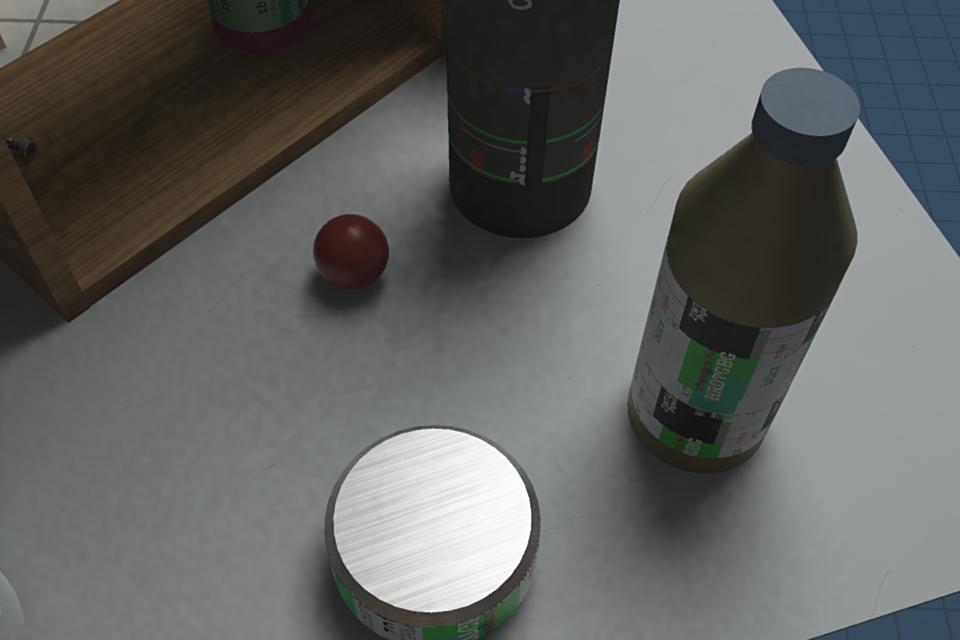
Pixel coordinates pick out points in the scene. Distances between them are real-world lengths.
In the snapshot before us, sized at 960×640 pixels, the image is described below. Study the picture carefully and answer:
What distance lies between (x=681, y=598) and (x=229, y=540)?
18.9 centimetres

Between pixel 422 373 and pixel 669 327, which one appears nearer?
pixel 669 327

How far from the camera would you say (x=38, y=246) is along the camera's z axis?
1.485 ft

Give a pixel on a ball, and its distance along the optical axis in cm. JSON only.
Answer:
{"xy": [350, 251], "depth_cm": 48.1}

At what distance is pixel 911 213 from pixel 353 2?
1.109 feet

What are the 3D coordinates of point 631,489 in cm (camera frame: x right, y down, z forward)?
(6.6, 7.4, 44.8)

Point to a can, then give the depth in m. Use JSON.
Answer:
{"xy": [433, 534], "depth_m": 0.398}

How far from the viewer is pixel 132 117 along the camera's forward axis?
21.96 inches

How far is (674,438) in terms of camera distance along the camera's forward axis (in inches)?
17.19

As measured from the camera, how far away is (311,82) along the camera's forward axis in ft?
1.887

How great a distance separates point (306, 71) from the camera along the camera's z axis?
22.84 inches

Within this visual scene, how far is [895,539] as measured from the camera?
43.6cm

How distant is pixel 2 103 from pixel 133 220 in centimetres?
12.0

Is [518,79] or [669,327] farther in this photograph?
[518,79]

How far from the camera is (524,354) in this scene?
0.488 m

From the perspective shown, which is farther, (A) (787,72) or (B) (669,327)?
(B) (669,327)

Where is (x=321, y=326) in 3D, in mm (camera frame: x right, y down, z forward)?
(-76, 3, 496)

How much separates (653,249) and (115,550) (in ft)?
0.952

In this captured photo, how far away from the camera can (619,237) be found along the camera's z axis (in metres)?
0.530
